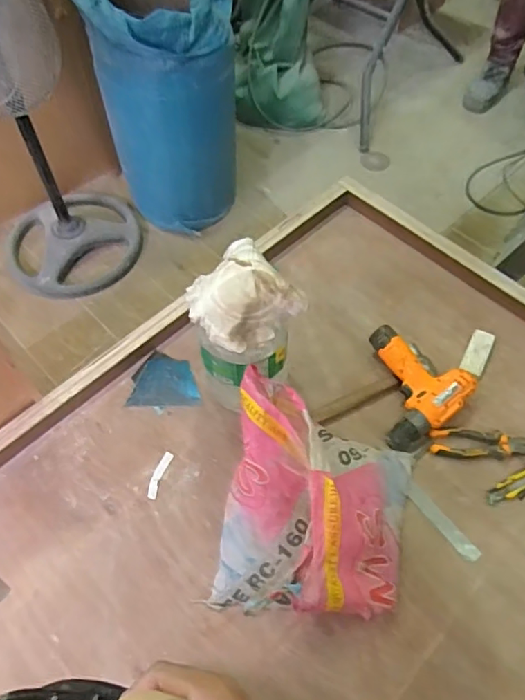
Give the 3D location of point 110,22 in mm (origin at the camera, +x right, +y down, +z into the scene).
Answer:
(-314, -674, 1132)

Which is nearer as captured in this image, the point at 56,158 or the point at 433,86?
the point at 56,158

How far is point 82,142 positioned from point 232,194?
0.455 metres

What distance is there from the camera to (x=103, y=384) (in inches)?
39.76

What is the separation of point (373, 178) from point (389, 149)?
0.121 m

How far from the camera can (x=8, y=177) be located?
155.9cm

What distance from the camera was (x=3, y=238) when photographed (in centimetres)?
163.1

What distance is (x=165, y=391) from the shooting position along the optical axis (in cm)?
101.2

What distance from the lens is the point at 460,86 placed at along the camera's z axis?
185.3 centimetres

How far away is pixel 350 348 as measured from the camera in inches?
41.66

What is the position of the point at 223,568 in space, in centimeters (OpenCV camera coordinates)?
(-5.9, 32.9, 81.5)

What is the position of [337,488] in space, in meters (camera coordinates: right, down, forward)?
(0.109, 0.201, 0.788)

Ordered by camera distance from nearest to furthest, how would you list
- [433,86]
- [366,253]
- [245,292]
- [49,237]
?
[245,292] < [366,253] < [49,237] < [433,86]

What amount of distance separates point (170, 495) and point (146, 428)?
132 millimetres

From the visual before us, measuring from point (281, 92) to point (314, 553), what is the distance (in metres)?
1.554

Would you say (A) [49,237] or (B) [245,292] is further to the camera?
(A) [49,237]

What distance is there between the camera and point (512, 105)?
5.921 ft

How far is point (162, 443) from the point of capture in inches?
38.01

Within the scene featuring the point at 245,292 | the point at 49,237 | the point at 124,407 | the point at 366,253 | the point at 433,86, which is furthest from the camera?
the point at 433,86

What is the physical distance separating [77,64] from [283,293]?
104.8 centimetres

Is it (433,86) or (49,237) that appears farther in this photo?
(433,86)

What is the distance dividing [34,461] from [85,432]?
0.098 metres

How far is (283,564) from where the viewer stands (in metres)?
0.785
